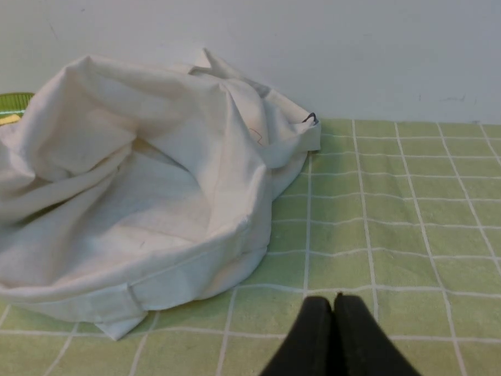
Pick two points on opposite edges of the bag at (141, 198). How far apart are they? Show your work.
True span: about 17.6 cm
Edge pixels: (1, 127), (260, 259)
Span in pixels = sqrt((260 - 1)^2 + (259 - 127)^2) = 291 px
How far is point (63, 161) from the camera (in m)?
0.323
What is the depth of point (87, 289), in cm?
26.6
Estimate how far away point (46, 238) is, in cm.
30.4
